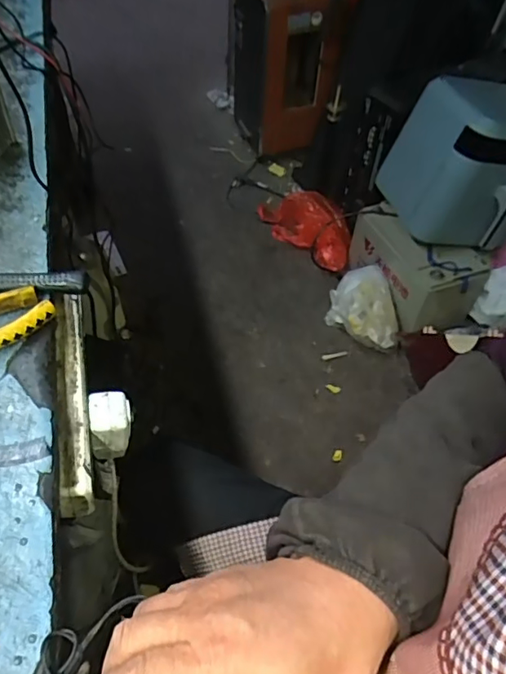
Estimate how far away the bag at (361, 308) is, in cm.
137.4
